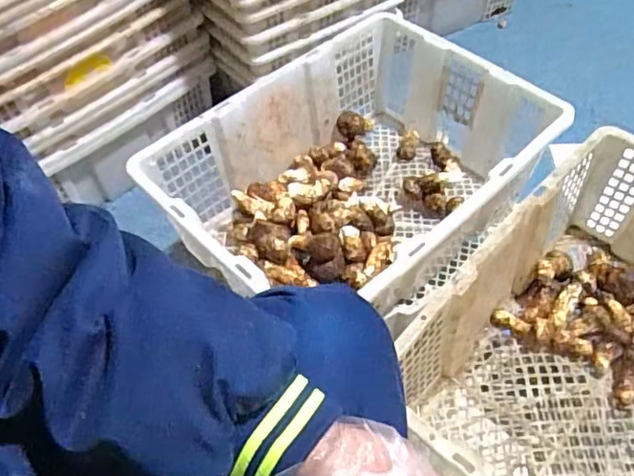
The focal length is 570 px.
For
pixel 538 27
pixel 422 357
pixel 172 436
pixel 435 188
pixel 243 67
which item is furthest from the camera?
pixel 538 27

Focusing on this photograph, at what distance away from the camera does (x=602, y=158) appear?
0.71 meters

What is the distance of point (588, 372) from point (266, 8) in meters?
0.75

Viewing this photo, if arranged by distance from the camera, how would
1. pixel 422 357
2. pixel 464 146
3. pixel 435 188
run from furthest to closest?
pixel 464 146, pixel 435 188, pixel 422 357

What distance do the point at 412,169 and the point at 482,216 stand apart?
14.8cm

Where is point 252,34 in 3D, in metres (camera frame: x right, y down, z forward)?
(-0.108, -0.345, 1.001)

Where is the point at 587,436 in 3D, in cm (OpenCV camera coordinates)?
(30.1, 22.0, 60.4)

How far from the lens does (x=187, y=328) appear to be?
0.29 metres

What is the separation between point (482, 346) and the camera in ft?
2.28

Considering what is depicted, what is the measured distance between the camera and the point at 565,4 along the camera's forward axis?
1.37 metres

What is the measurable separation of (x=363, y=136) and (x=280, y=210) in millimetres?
233

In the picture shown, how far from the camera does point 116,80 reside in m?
0.99

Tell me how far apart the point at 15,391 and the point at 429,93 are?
75.4 centimetres

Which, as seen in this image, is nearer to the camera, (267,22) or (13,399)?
(13,399)

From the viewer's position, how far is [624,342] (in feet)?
2.11

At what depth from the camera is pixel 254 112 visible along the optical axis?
2.648 ft

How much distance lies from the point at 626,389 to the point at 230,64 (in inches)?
34.08

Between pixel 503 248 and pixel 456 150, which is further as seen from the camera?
pixel 456 150

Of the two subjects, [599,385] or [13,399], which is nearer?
[13,399]

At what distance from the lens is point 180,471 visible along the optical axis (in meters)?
0.28

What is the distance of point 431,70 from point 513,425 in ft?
1.74

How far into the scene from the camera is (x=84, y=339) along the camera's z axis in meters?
0.29

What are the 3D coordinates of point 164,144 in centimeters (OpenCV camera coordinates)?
(-19.3, -11.8, 74.5)
